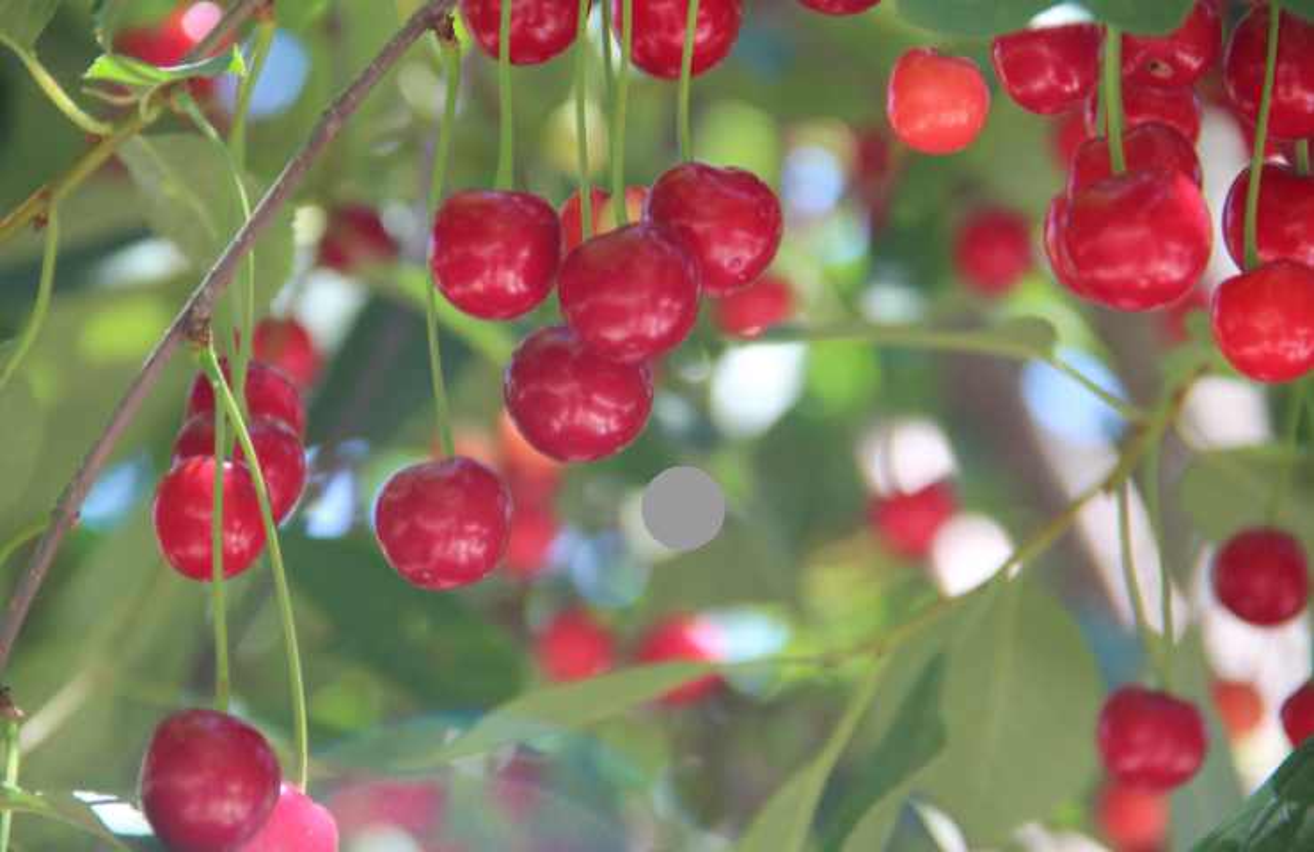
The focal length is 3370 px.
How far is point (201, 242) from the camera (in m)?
0.49
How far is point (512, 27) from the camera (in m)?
0.45
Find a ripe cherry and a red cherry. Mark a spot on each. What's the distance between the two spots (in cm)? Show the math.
Ripe cherry: at (574, 398), depth ≈ 44.4 cm
Red cherry: at (1137, 238), depth ≈ 41.9 cm
Difference across the image ≈ 7.3 cm
Depth difference = 44.4 − 41.9 = 2.5 cm
Total distance = √(difference across the image² + depth difference²) = √(7.3² + 2.5²) = 7.7 cm
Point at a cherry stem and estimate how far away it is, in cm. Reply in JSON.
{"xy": [274, 563], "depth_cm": 41.4}
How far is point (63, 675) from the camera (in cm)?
65.0
